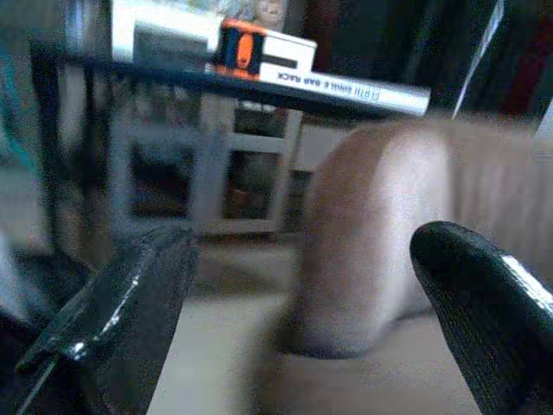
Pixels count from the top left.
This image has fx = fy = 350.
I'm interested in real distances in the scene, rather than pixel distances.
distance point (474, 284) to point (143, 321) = 6.9 cm.
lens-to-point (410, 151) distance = 56.7 cm.
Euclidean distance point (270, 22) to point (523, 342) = 77.4 cm.
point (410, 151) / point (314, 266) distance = 25.2 cm.
